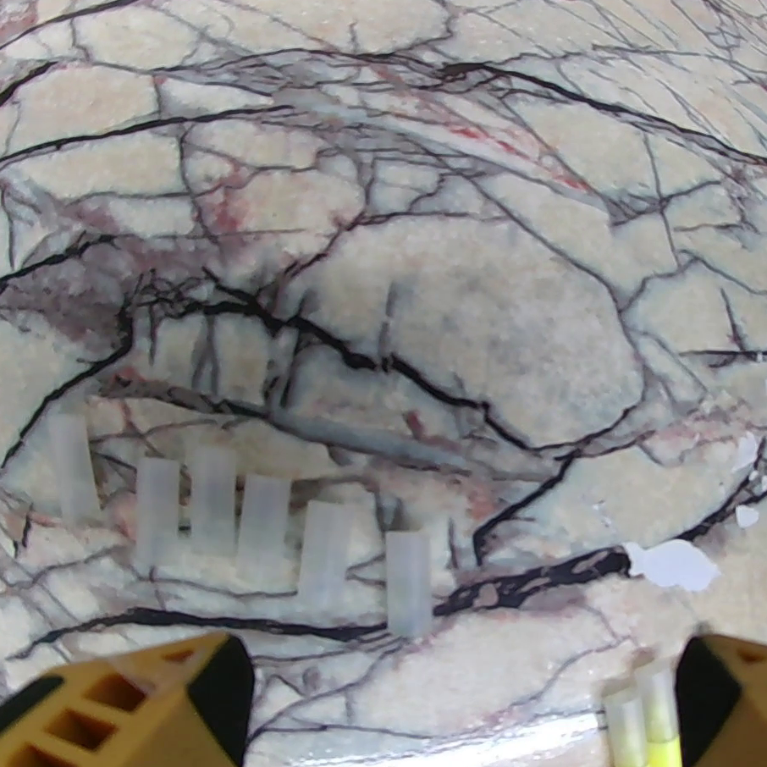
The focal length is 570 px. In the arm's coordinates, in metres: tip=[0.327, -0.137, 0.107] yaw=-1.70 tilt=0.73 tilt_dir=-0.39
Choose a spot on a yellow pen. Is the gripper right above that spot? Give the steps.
Yellow pen: at (623, 705)
Where the gripper would land: (375, 588)
Offset right in the image ≈ 0.096 m
Offset up in the image ≈ -0.056 m
Image right, in the arm's axes = (cos(yaw), sin(yaw)) = (cos(-1.70), sin(-1.70)) = (-0.129, -0.992)
Image up, in the arm's axes = (-sin(yaw), cos(yaw)) = (0.992, -0.129)
Move = offset right · image right + offset up · image up = 0.096 · (-0.129, -0.992) + (-0.056) · (0.992, -0.129) = (-0.068, -0.088) m
Goal = tip + move = (0.327, -0.137) + (-0.068, -0.088) = (0.259, -0.225) m
Length of the move = √((-0.068)² + (-0.088)²) = 0.111 m
Lined up (within 0.02 m)? 0.111 ≥ 0.02, so no
